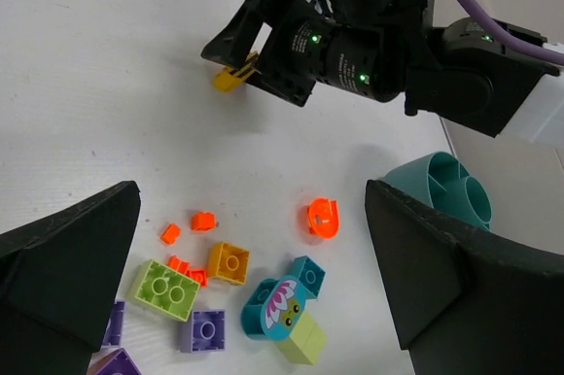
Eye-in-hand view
Suppose a haze effect is added that grows stronger toward the top of the picture; which of the orange stud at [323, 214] or the lime green brick at [160, 289] looks hazier? The orange stud.
In a depth image where larger numbers mean farther from the camera, which would have the larger value, the orange stud or the lime green brick at [160, 289]? The orange stud.
If the two objects were actually the same size, which would look bigger in the image, the orange stud or the lime green brick at [160, 289]? The lime green brick.
To place a caption next to the orange stud inside the gap between the orange stud and the gripper, should it sit to the left or right of the orange stud? Left.
To keep a tool well away from the lime green brick at [160, 289], on which side of the orange stud should it wait, left or right in the image? Right.
Is the pixel column number of the lime green brick at [160, 289] lower than that of the image's centre column? Yes.
